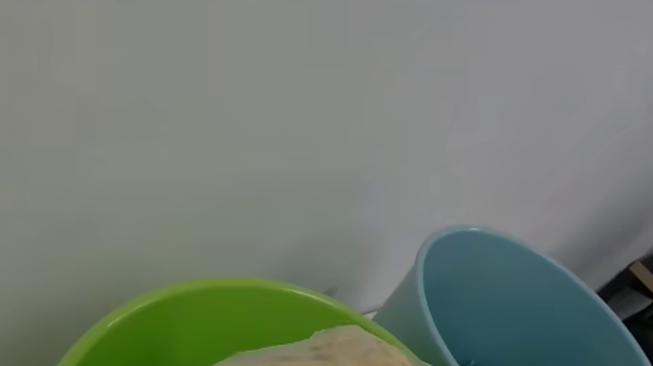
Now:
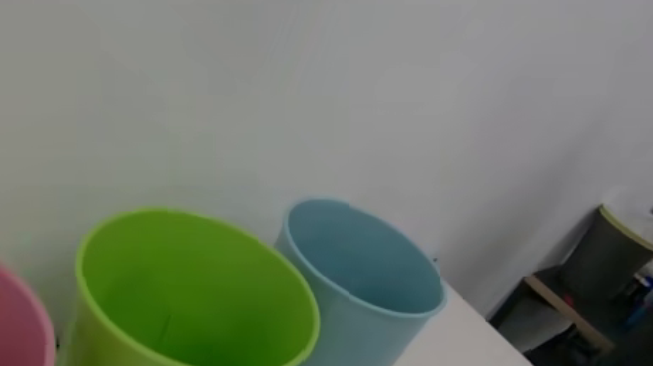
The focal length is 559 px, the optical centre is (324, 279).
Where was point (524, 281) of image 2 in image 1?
[629, 269]
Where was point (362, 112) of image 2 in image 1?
[525, 78]
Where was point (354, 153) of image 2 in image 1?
[497, 137]
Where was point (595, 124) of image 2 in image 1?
out of view
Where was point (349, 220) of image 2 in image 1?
[502, 256]
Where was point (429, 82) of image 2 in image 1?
[625, 33]
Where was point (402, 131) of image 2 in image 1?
[567, 104]
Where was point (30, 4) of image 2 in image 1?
out of view
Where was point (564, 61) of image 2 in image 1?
out of view
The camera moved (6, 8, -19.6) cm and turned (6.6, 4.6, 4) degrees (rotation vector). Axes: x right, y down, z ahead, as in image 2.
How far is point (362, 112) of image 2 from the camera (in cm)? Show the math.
In image 1: (525, 78)
Lens distortion: small
Without the rotation = (525, 78) rotated by (-6.6, -4.6, -4) degrees = (458, 141)
Shift in x = 458 - 362 = 96 px
Pixels from centre = 458 - 324 = 134 px
Depth = (focal length * move right - pixels from centre * move ahead) / shift = (559 * 6 - 134 * (-19.6)) / 96 = (3354 - (-2626.4)) / 96 = 5980.4 / 96 = 62.3 cm
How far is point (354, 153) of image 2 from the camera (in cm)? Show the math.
In image 1: (497, 137)
Lens distortion: small
Without the rotation = (497, 137) rotated by (-6.6, -4.6, -4) degrees = (438, 196)
Shift in x = 438 - 354 = 84 px
Pixels from centre = 438 - 324 = 114 px
Depth = (focal length * move right - pixels from centre * move ahead) / shift = (559 * 6 - 114 * (-19.6)) / 84 = (3354 - (-2234.4)) / 84 = 5588.4 / 84 = 66.5 cm
